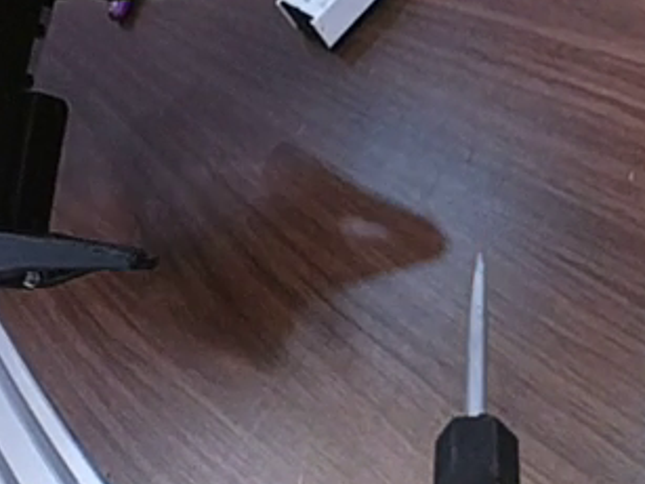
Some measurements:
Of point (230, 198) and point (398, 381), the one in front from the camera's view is point (398, 381).
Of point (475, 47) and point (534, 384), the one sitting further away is point (475, 47).
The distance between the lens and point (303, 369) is 10.1 inches.
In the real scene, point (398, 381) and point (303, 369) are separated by 1.5 inches, point to point.
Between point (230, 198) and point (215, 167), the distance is 0.8 inches.
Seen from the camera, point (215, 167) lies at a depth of 12.5 inches.
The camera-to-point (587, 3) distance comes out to 10.2 inches.
